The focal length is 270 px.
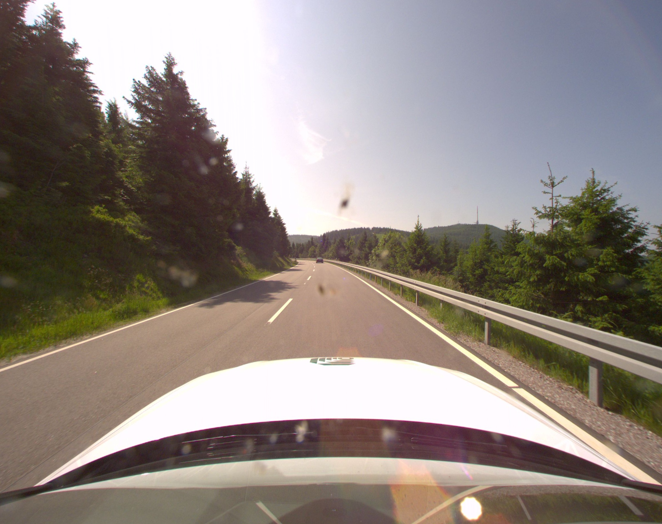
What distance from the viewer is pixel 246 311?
7.93 metres

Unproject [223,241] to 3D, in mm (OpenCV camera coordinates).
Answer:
(-8302, -1578, 20550)

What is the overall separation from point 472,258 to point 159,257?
1221 inches

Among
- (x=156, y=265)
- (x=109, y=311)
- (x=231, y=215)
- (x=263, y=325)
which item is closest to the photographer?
(x=263, y=325)

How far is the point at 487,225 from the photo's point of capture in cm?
3843

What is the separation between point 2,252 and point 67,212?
3.35 meters

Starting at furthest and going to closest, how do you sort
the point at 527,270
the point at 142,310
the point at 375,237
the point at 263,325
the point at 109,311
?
the point at 375,237 → the point at 527,270 → the point at 142,310 → the point at 109,311 → the point at 263,325

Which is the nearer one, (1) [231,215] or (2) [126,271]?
(2) [126,271]

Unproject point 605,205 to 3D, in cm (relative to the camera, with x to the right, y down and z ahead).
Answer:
(1389, -282, 1372)

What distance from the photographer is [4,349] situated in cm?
514

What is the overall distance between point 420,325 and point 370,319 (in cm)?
119

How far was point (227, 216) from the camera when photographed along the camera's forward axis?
20.8 metres

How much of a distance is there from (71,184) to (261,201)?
2744 cm

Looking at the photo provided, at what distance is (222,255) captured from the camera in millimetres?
25182

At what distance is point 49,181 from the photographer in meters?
11.7

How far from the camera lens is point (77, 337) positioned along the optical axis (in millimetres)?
5898

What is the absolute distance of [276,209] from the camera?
6980 cm

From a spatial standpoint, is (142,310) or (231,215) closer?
(142,310)

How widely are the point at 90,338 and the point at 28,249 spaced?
5691 millimetres

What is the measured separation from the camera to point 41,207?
9865mm

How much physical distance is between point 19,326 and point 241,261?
72.3 feet

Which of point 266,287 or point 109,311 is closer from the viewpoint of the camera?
point 109,311

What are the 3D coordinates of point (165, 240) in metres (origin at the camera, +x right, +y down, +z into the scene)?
(-10.32, -1.34, 16.60)
